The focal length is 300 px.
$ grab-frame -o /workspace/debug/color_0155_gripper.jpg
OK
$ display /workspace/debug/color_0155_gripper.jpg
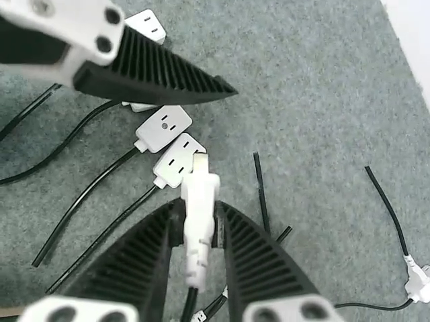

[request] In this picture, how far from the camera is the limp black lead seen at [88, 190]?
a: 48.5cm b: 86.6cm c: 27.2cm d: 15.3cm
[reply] c
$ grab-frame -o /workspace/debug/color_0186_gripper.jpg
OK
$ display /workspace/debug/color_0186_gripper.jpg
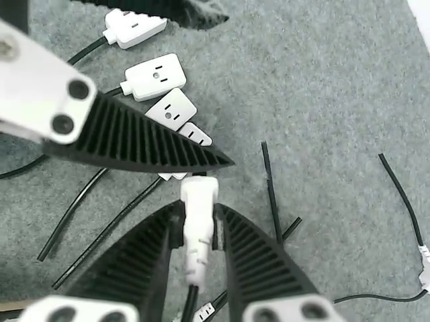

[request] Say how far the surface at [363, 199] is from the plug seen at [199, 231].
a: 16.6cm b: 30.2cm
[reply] b
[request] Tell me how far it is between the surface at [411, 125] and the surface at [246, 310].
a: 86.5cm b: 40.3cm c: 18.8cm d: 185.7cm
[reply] b
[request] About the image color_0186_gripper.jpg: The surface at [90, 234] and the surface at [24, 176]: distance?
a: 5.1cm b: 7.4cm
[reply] b
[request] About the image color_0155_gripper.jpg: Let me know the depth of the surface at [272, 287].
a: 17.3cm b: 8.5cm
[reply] b
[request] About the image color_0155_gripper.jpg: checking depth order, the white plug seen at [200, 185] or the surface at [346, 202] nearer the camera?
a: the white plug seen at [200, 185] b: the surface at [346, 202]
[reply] a
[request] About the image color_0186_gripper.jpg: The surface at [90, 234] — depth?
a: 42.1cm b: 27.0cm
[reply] b
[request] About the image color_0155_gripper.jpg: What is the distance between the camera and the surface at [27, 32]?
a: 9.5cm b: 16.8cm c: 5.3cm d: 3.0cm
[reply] a
